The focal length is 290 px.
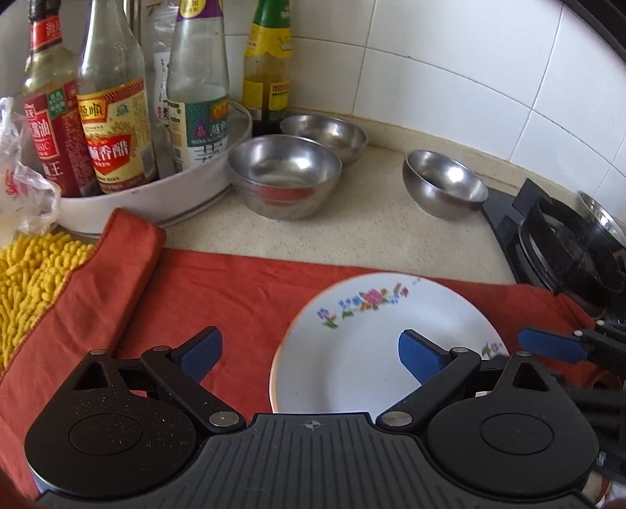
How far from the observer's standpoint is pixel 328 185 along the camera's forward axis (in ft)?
0.874

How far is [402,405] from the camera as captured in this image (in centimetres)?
6.5

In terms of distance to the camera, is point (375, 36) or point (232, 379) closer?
point (232, 379)

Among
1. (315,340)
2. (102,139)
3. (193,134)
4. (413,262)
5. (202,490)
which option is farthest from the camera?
(413,262)

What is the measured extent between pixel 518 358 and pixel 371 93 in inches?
18.21

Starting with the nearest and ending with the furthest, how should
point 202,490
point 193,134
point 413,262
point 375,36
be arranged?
point 202,490
point 193,134
point 413,262
point 375,36

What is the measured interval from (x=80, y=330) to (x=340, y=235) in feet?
0.861

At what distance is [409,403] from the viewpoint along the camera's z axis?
6.5 centimetres

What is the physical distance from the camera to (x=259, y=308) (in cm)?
23.2

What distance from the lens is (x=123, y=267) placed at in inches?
8.53

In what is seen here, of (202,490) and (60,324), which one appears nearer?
(202,490)

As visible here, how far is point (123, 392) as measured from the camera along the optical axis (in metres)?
0.064

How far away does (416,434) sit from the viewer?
0.188 feet

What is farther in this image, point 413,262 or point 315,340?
point 413,262

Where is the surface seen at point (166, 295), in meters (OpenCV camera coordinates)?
(-0.121, 0.026, 0.226)

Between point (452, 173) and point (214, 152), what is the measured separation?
0.307m

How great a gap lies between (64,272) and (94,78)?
6.75 inches

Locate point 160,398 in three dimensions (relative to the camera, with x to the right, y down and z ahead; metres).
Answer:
(-0.046, 0.041, 0.076)

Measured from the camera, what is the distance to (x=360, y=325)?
17.1 cm

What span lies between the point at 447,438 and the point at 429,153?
15.43 inches

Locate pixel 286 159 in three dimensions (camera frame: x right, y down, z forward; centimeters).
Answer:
(-2.8, -11.6, 31.6)

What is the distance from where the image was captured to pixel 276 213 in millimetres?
275

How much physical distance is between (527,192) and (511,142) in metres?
0.164
